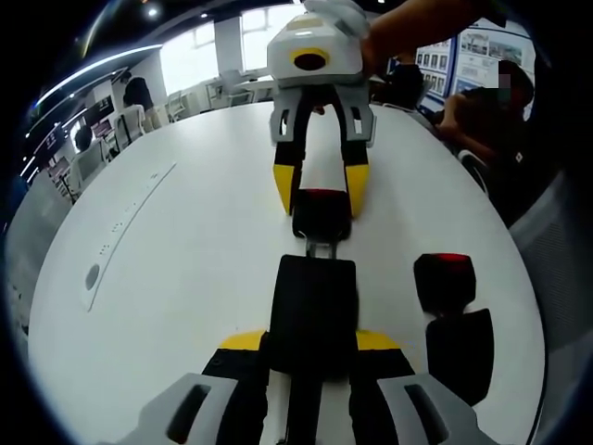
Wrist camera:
**the camera and pixel (x=403, y=292) more than 60 mm apart?
Options: Yes | No**
Yes

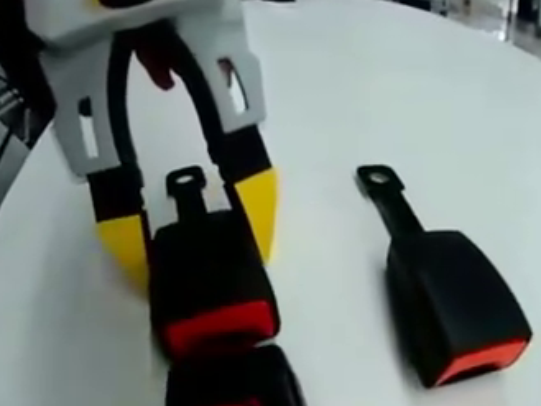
**the camera and pixel (x=263, y=249) more than 100 mm apart?
Options: Yes | No**
Yes

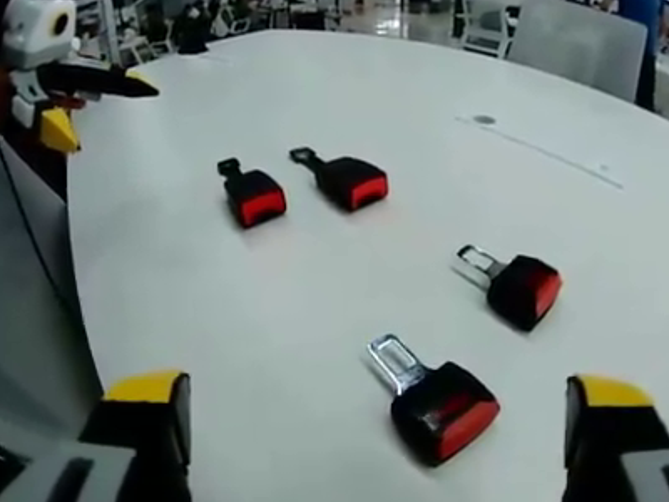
**the camera and pixel (x=223, y=169) more than 200 mm apart?
Options: No | Yes**
Yes

